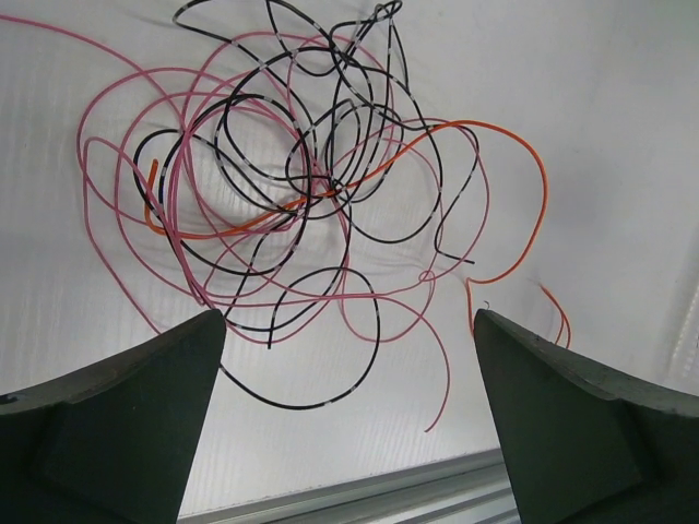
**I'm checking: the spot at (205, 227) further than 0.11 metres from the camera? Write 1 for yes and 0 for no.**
1

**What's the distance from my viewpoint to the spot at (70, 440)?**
Estimated at 7.0 centimetres.

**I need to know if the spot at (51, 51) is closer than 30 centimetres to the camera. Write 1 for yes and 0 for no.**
1

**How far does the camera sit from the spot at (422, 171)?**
It's 26.5 centimetres away.

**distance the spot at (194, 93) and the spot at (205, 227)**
roughly 6.1 centimetres

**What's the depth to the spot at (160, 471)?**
The depth is 10.1 centimetres.

